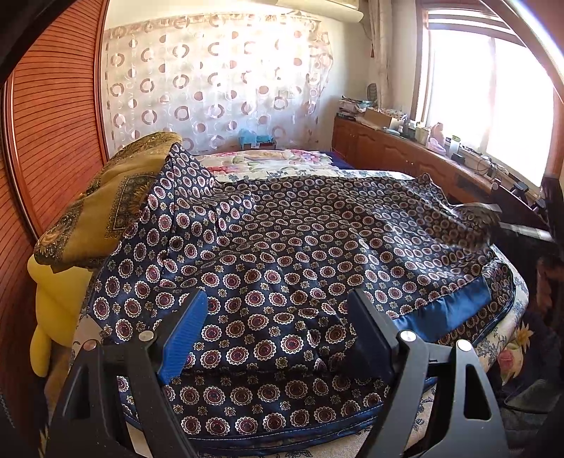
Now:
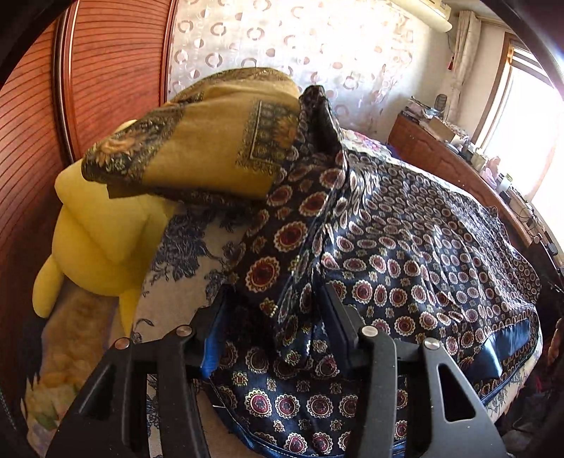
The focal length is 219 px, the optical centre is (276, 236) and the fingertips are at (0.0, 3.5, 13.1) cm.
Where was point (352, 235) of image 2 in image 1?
[202, 261]
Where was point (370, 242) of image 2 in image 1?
[211, 263]
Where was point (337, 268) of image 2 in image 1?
[173, 287]
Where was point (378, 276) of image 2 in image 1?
[206, 289]
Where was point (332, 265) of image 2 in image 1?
[169, 285]
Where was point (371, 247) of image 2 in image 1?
[208, 266]
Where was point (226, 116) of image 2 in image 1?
[104, 200]
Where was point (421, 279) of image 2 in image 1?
[262, 284]
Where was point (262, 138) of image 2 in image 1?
[121, 211]
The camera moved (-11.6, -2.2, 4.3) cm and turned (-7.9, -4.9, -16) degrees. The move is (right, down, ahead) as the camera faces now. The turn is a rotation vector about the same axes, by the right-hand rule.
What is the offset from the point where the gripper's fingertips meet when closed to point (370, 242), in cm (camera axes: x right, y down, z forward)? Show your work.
In image 1: (211, 263)
Lens distortion: small
Without the rotation = (211, 263) rotated by (7.9, 4.9, 16) degrees = (230, 217)
Parallax in x = 230 - 370 = -140 px
Pixels from centre = 230 - 276 = -46 px
Depth = (focal length * move right - pixels from centre * move ahead) / parallax = (219 * (-11.6) - (-46) * 4.3) / (-140) = (-2540.4 - (-197.8)) / (-140) = -2342.6 / (-140) = 16.7 cm
Right of the camera ≈ 7.7 cm
Down from the camera ≈ 0.5 cm
Offset = (right, down, depth) - fingertips = (7.7, 0.5, 16.7) - (0.0, 3.5, 13.1) = (7.7, -3.0, 3.6) cm
Would the fingertips close on that exact spot? no
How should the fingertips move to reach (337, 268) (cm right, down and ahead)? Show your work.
In image 1: (173, 287)
Lens distortion: too large to triangulate
Estimated depth ≈ 14.1 cm
Right of the camera ≈ 4.1 cm
Down from the camera ≈ 2.1 cm
Offset = (right, down, depth) - fingertips = (4.1, 2.1, 14.1) - (0.0, 3.5, 13.1) = (4.1, -1.4, 1.0) cm
Would the fingertips close on that exact spot? maybe
